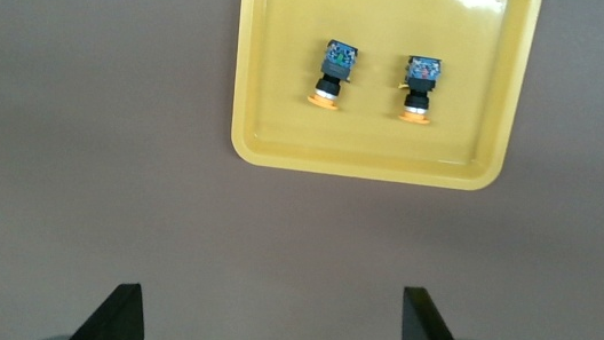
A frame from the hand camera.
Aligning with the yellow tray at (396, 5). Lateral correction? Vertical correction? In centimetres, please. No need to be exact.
Jog 12 cm to the right and 17 cm up.

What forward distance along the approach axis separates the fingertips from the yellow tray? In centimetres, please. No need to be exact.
I'd say 38 cm.

